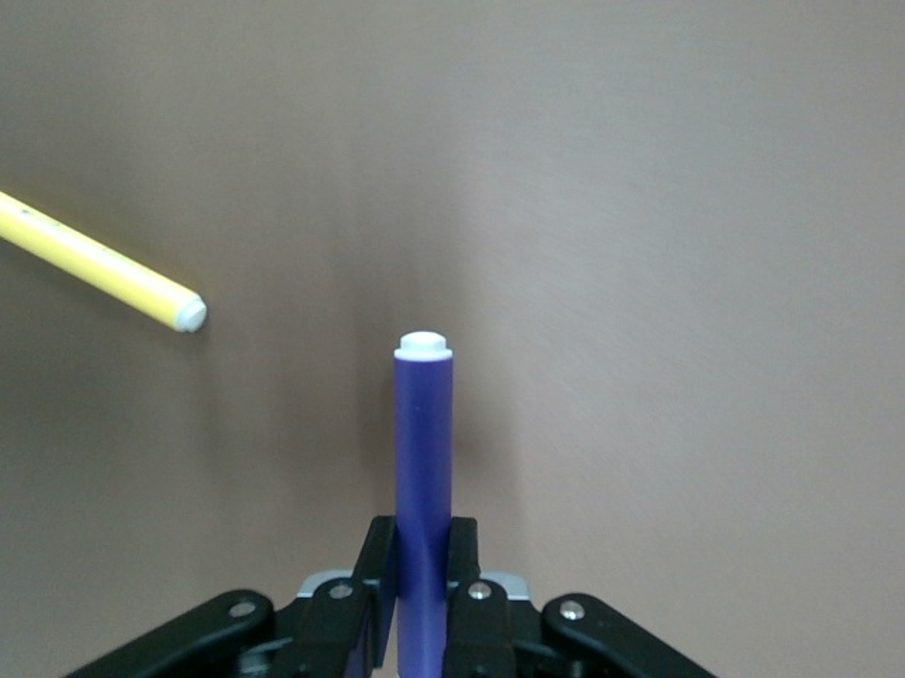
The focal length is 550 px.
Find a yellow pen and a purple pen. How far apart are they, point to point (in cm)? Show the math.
Yellow pen: at (30, 229), depth ≈ 20.6 cm
Purple pen: at (422, 360), depth ≈ 14.0 cm
Offset in the image plane ≈ 16.0 cm
Depth offset = 20.6 − 14.0 = 6.6 cm
Straight-line distance = √(offset in the image plane² + depth offset²) = √(16.0² + 6.6²) = 17.3 cm
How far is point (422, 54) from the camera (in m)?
0.205
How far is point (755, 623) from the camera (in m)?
0.224
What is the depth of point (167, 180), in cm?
21.2
